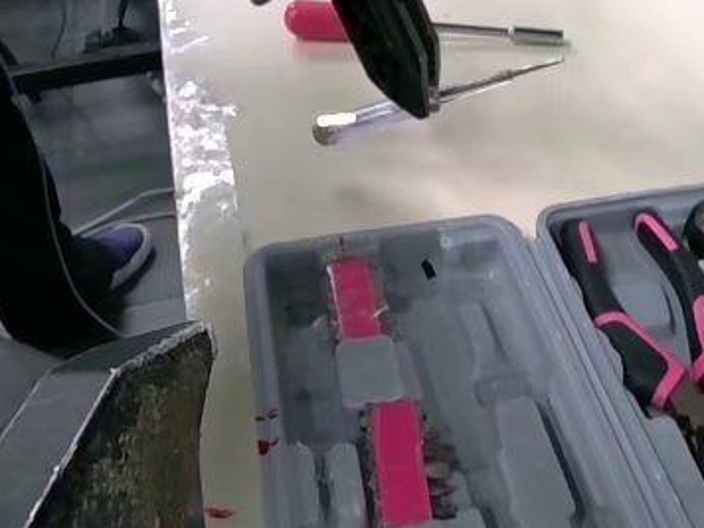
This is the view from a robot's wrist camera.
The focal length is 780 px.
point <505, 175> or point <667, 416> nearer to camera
Point <667, 416> sits closer.

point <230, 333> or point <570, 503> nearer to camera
Point <570, 503> sits closer.

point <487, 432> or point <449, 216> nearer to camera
Point <487, 432> sits closer.

